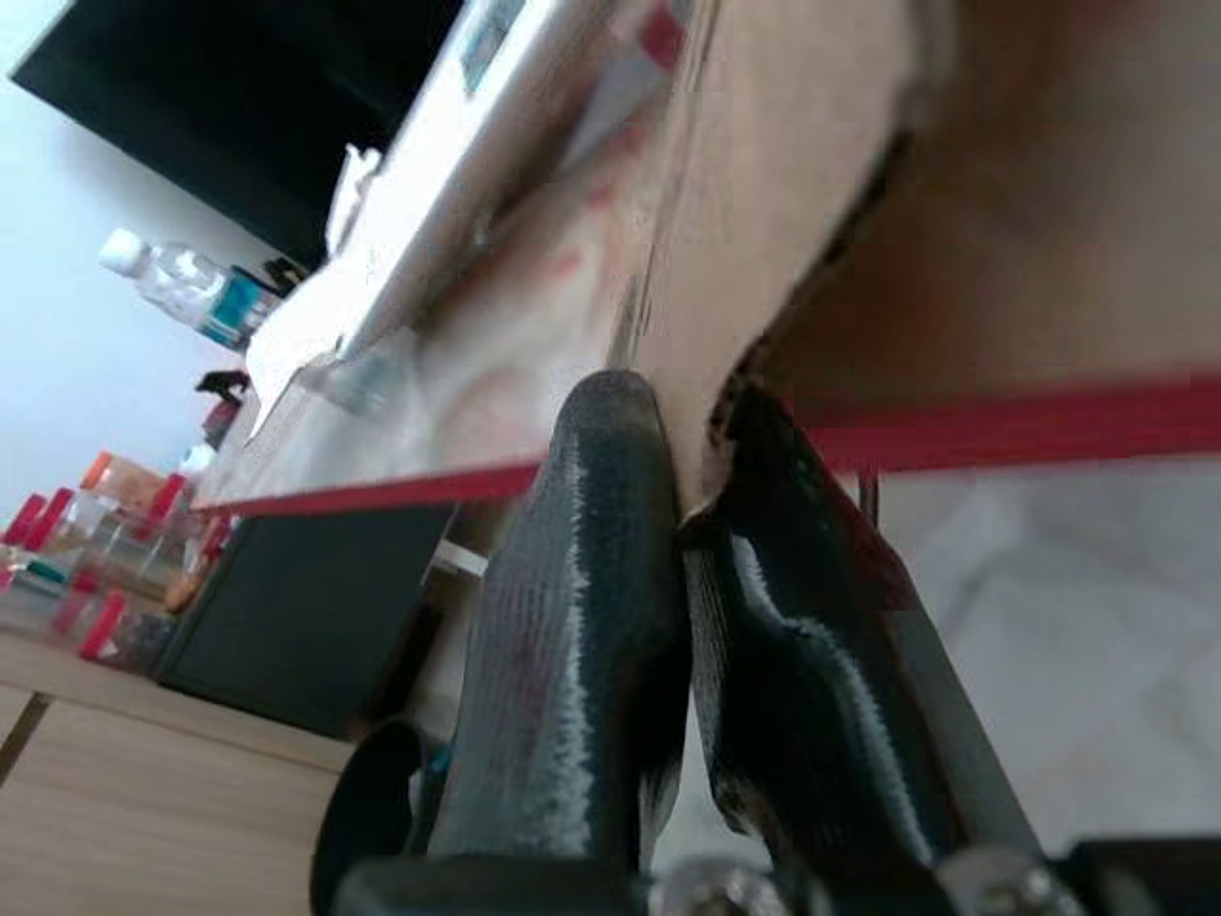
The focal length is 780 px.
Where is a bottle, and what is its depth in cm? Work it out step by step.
Position in the image: (222, 304)
Edges: (169, 313), (201, 255)
Size in the image = sqrt((201 - 169)^2 + (313 - 255)^2) = 66 px
True size ≈ 5.1 cm
Distance from the camera = focal length * true size / size in the image = 780 * 5.1 / 66 = 60.3 cm
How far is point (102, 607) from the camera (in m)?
1.199
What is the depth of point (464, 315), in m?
0.256
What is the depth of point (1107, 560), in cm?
83.4
